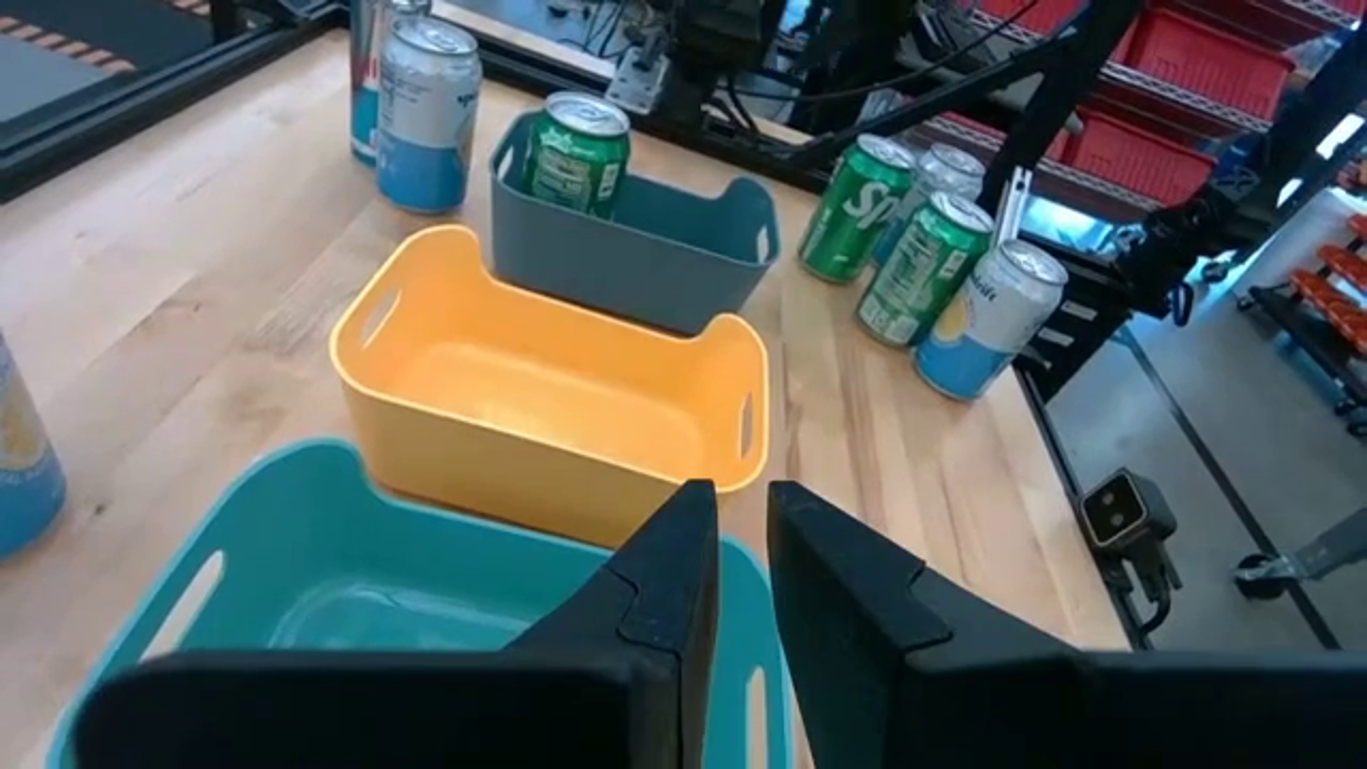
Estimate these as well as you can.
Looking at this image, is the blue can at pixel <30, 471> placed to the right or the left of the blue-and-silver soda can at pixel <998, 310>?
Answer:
left
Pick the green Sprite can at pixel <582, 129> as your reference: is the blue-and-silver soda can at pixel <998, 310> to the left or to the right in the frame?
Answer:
right
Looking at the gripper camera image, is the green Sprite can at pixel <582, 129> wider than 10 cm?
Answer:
no
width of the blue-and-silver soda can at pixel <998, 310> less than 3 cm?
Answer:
no
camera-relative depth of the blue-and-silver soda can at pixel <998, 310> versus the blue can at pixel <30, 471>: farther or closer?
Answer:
farther
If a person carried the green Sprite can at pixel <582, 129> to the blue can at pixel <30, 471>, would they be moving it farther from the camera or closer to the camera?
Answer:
closer
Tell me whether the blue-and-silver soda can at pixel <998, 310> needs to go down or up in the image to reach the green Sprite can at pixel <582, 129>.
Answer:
up
